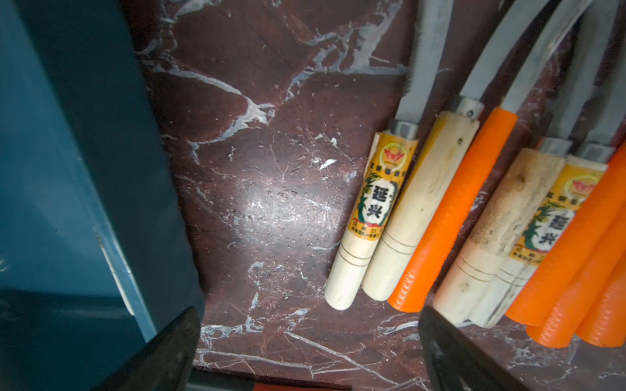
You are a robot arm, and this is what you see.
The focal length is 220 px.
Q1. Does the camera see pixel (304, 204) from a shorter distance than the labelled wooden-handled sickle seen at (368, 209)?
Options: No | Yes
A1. No

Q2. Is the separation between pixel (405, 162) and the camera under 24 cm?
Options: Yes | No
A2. Yes

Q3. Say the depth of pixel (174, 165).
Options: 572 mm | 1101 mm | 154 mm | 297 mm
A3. 154 mm

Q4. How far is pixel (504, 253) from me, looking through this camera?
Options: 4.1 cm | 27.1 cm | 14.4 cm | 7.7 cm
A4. 14.4 cm

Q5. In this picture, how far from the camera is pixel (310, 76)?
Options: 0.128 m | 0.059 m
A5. 0.128 m

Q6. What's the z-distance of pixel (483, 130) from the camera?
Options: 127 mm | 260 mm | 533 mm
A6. 127 mm

